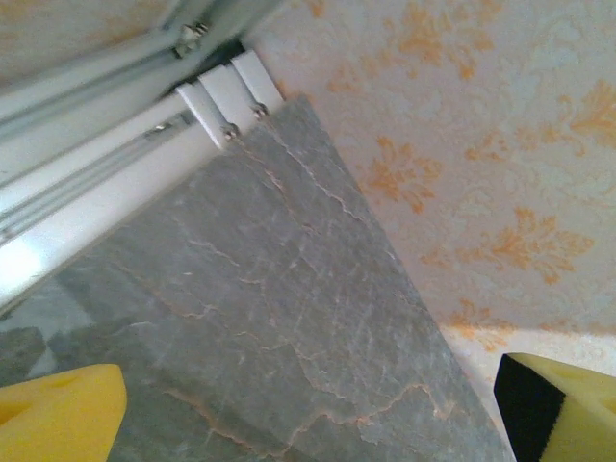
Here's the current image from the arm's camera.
Q: how far should the hand go to the side and up or down to be in front of the white frame rail at <116, 155>
Measure in cm. Leave out the unit. Positive means right and down.
A: (-8.9, -2.8)
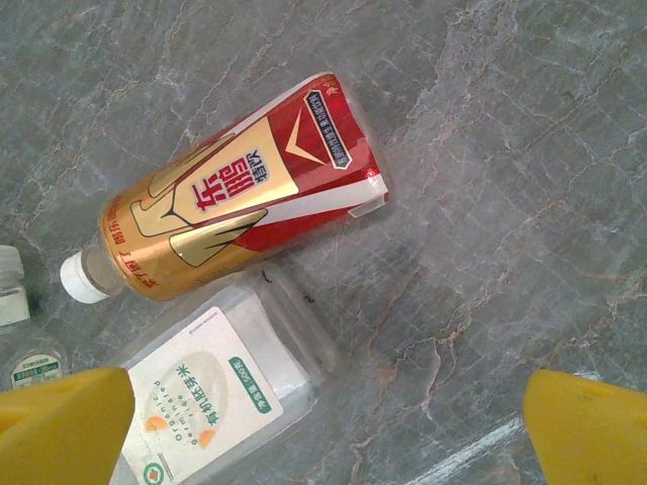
Q: how far should the hand go to the side and up or down to be in front of the red bottle at <233, 191>
Measure in cm. Leave out the unit. Positive means right and down.
A: (-4.3, -1.4)
